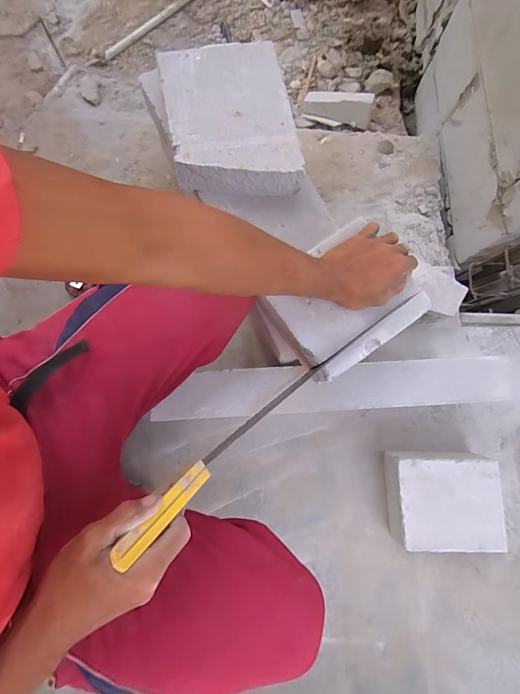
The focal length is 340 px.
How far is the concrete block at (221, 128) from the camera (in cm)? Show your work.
Edges: (231, 43), (230, 195)
Actual size ≈ 25.7 cm
Apparent size = √((231 − 230)² + (195 − 43)²) = 152 px
Depth = focal length × actual size / apparent size = 340 × 25.7 / 152 = 57.5 cm
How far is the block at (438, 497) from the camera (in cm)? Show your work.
Edges: (386, 502), (503, 502)
Actual size ≈ 23.1 cm
Apparent size = 503 − 386 = 117 px
Depth = focal length × actual size / apparent size = 340 × 23.1 / 117 = 67.1 cm
